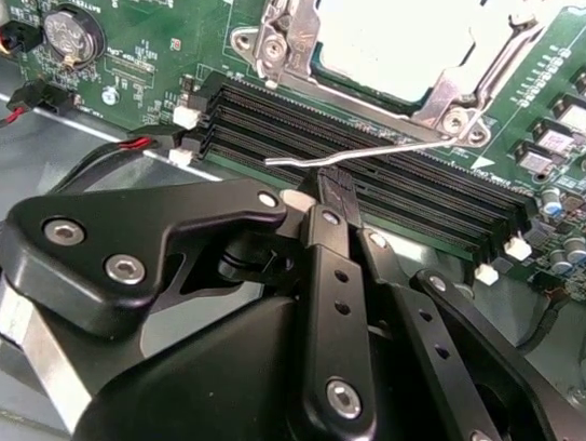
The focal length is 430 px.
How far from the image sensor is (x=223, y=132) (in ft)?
0.589

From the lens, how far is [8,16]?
185 millimetres

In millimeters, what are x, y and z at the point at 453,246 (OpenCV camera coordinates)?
(75, 12, 199)

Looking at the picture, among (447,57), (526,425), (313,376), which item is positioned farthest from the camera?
(447,57)

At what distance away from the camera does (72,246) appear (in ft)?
0.232

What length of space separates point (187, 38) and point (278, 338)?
12.7 cm

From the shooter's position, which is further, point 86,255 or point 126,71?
point 126,71

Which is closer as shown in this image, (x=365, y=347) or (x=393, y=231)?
(x=365, y=347)

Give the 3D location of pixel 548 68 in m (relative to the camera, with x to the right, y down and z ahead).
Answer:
(0.083, -0.050, 0.138)

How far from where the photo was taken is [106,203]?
84 millimetres

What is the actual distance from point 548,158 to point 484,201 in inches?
1.26

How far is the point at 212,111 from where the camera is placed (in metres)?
0.166

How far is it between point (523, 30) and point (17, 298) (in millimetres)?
147

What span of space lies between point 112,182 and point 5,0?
0.266ft

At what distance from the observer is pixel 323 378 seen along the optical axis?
6.6cm

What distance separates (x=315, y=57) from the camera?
14.7 cm

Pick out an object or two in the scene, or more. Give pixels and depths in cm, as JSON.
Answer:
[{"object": "cover", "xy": [283, 15], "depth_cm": 14.0}, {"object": "cpu", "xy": [399, 25], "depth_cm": 13.2}, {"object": "thin lever", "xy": [399, 149], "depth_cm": 17.0}]

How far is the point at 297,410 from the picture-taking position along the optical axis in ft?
0.205
